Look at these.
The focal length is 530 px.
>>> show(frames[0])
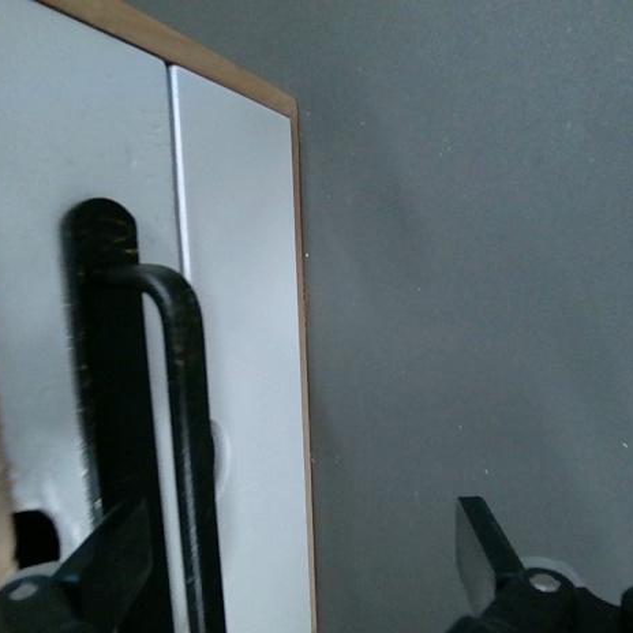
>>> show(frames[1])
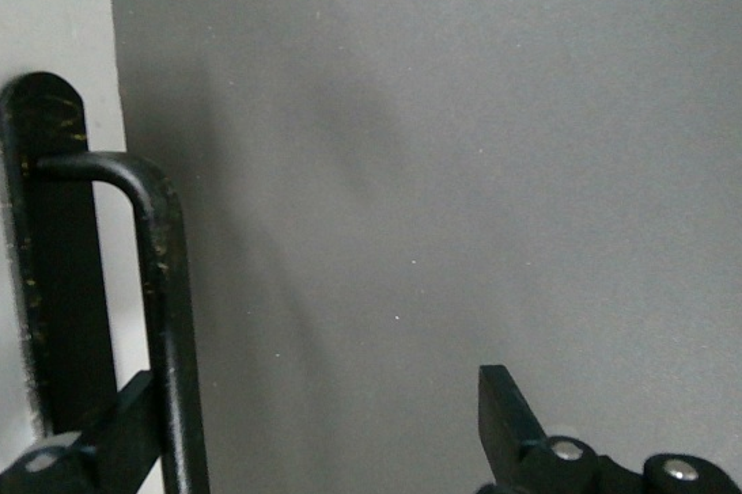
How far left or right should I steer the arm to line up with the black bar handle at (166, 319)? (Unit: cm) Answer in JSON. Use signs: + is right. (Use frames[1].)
{"right_cm": -3.7}
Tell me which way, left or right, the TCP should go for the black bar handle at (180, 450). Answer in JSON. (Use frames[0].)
{"answer": "left"}
